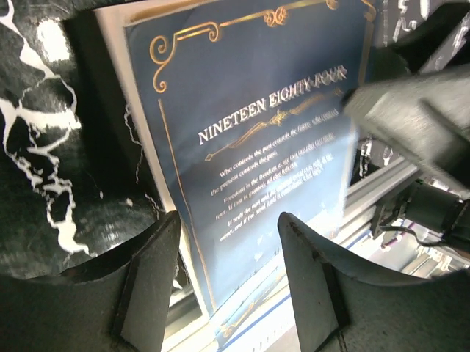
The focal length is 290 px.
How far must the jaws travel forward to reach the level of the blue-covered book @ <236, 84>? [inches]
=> 1.3 inches.
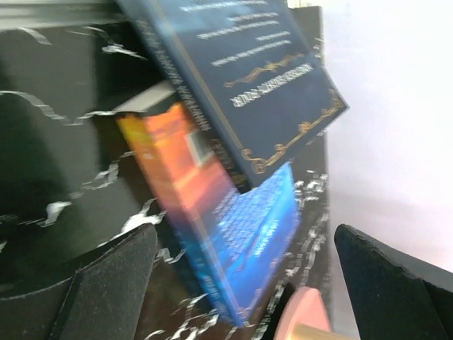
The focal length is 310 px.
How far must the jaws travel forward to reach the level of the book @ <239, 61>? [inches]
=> 4.2 inches.
